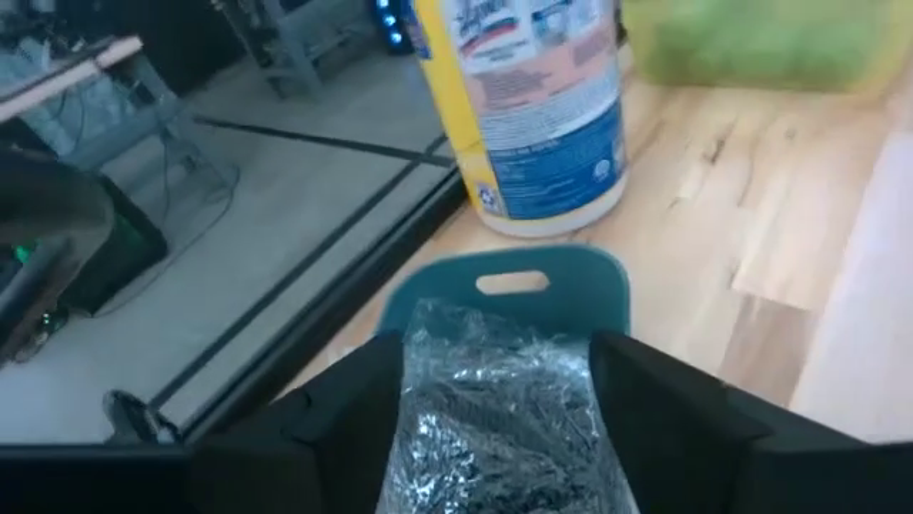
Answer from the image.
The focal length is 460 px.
Question: Should the TCP slide left or right to align with the yellow container @ (518, 57)?
Answer: Right, that's it.

Question: Tool tip moves 1 inch along its heading. Still short of the teal container @ (581, 306) afterwards?
Answer: Yes.

Question: Please report the left/right offset of the teal container @ (581, 306) from the gripper. Give it in inches.
Answer: 1.7 inches right.

Question: How far up or down in the gripper frame must the TCP shift to be aligned with the yellow container @ (518, 57) (inches)?
Answer: About 2.8 inches up.

Question: find the forward offset of the yellow container @ (518, 57) from the fingertips along the gripper's axis
Give it in inches.
Answer: It's 5.5 inches.

